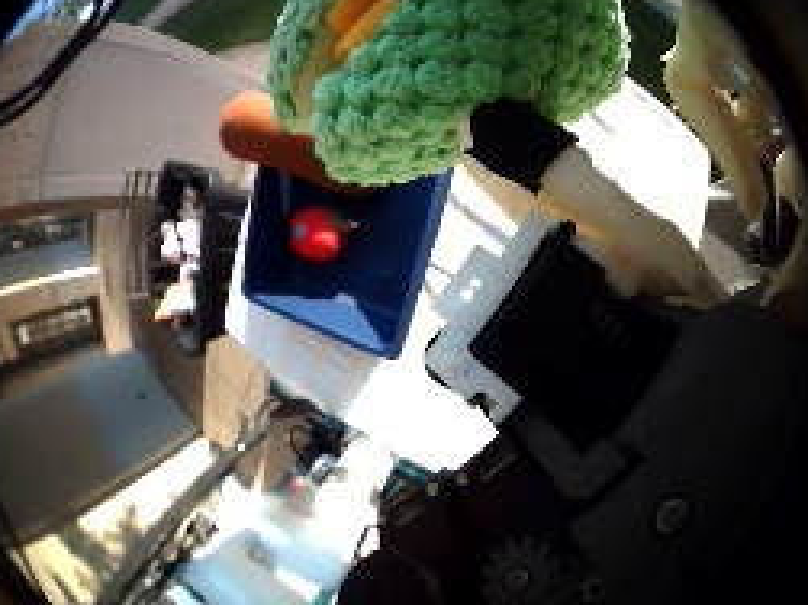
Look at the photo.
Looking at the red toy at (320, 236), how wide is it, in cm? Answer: 7.2 cm
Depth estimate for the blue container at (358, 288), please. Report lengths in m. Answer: 0.363 m
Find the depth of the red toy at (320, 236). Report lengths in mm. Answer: 296 mm
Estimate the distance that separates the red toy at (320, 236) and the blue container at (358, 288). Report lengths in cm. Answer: 10.3 cm
